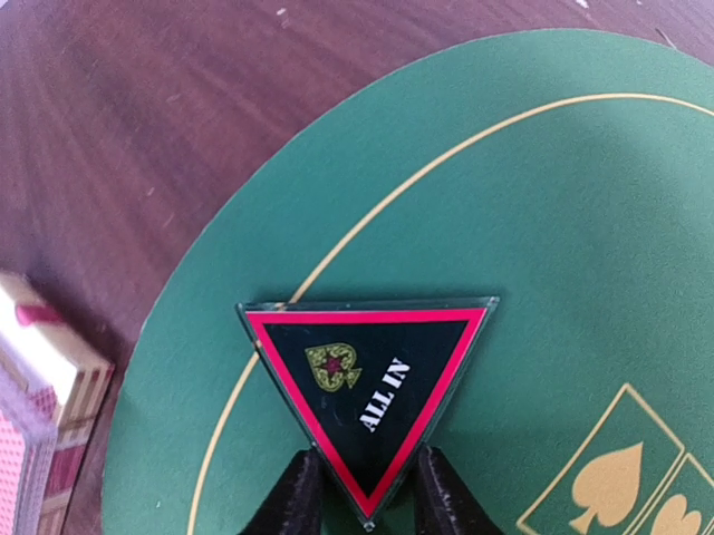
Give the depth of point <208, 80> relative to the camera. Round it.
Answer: Maybe 5 in.
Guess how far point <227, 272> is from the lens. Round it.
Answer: Maybe 4 in.
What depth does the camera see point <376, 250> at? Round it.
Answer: 4 in.
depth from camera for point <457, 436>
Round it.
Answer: 4 in, roughly.
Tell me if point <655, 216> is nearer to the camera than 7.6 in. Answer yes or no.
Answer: yes
